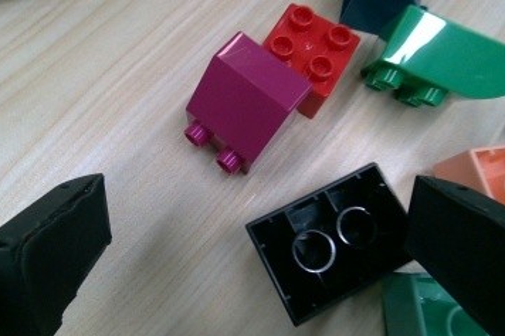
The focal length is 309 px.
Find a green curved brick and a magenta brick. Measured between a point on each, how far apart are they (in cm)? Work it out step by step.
Green curved brick: at (446, 60), depth ~ 10.5 cm
Magenta brick: at (247, 99), depth ~ 10.1 cm
Gap in the image plane ~ 7.0 cm
Depth gap = 10.5 - 10.1 = 0.4 cm
Distance = sqrt(gap in the image plane**2 + depth gap**2) = sqrt(7.0**2 + 0.4**2) = 7.0 cm
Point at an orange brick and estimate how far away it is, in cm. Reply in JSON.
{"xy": [494, 176], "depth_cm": 10.6}
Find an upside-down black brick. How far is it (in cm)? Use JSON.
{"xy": [332, 261], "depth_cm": 9.3}
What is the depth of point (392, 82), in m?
0.11
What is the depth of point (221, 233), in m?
0.12
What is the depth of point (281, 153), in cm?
12.6
